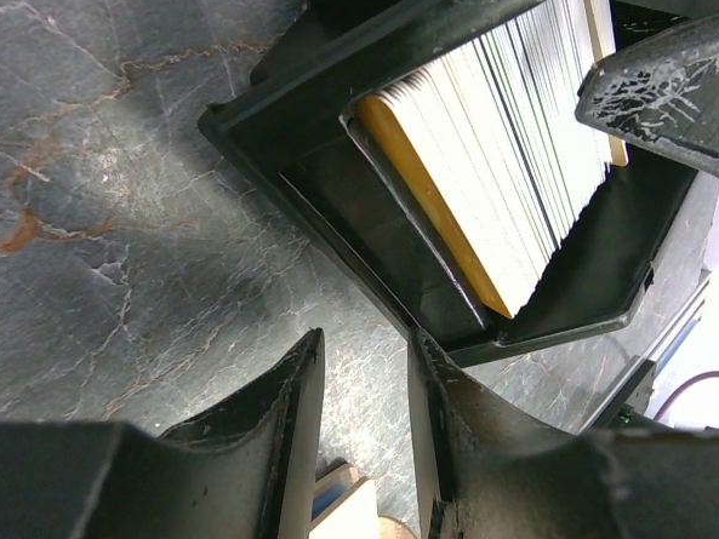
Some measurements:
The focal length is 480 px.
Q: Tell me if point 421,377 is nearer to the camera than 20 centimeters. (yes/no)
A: yes
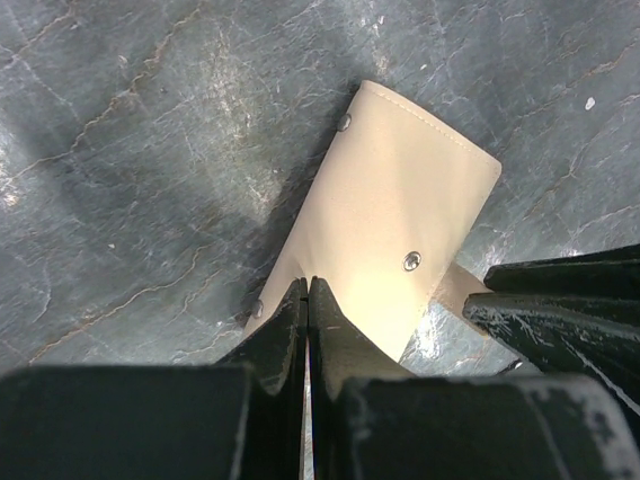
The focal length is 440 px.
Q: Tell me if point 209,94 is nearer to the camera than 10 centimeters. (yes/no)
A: no
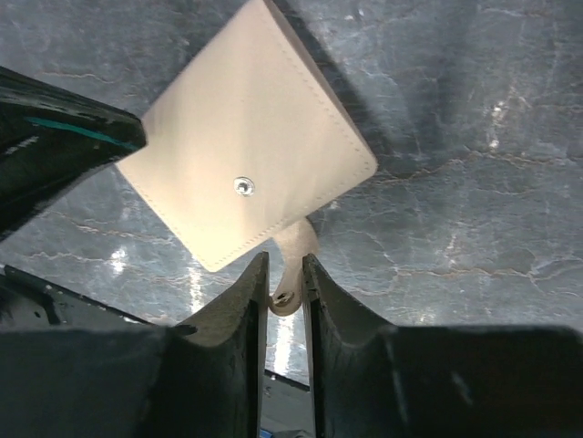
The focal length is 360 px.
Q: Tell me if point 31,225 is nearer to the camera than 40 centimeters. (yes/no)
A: yes
